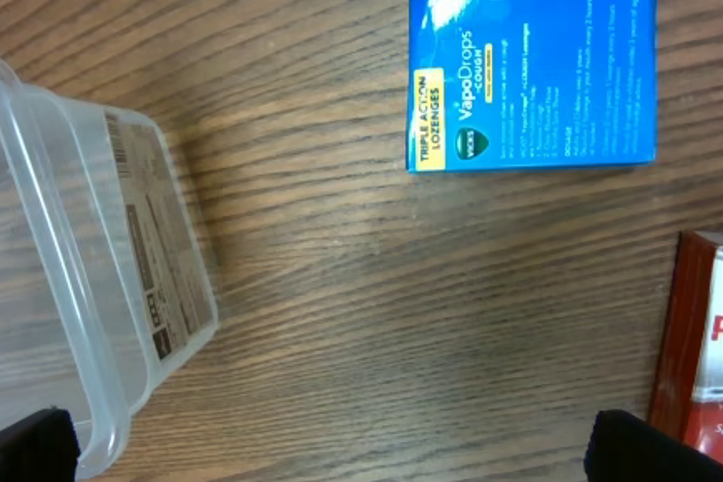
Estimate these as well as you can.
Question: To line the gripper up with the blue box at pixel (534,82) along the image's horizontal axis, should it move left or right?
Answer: right

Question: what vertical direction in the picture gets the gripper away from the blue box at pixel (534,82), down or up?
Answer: down

